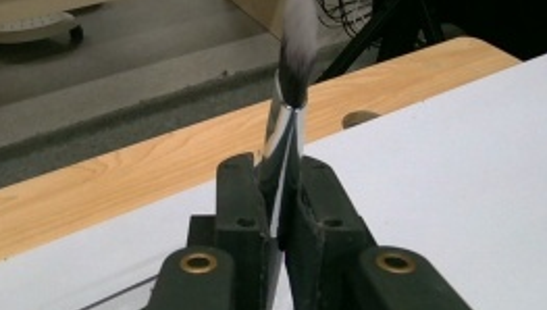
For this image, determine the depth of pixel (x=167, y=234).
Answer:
approximately 32.7 centimetres
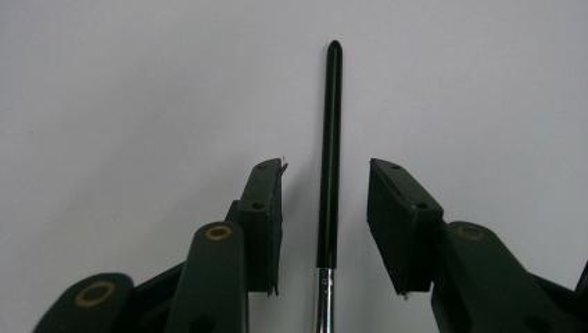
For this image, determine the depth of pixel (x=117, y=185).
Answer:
approximately 12.5 centimetres
